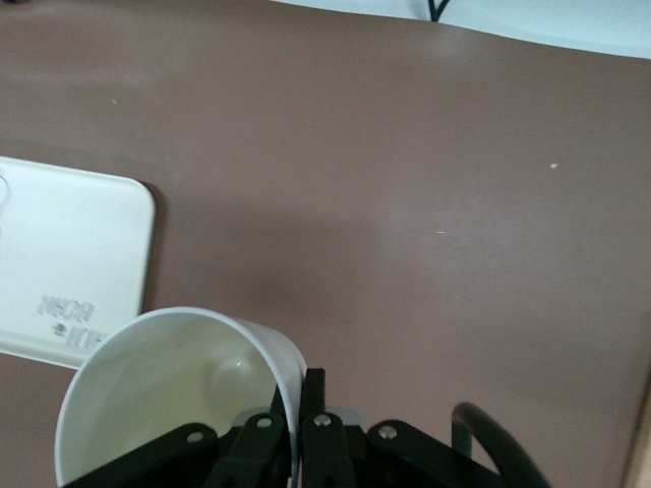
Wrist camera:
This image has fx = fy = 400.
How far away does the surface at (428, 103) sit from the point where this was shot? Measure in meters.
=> 0.395
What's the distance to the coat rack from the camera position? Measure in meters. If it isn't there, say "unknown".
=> unknown
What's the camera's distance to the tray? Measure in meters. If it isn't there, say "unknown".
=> 0.442
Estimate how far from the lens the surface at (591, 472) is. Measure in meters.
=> 0.386
